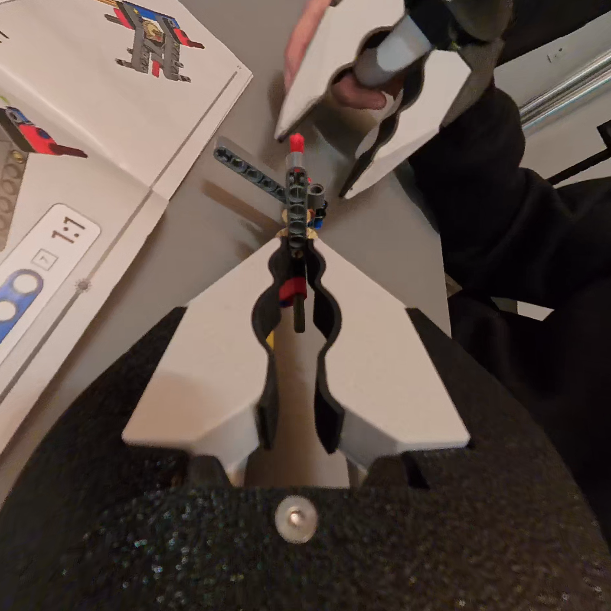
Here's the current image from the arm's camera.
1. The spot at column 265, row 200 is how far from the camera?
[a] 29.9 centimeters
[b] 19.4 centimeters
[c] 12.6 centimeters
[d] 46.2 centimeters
b
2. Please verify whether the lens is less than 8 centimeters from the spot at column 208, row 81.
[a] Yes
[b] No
b
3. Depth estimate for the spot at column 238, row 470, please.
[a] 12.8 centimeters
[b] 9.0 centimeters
a
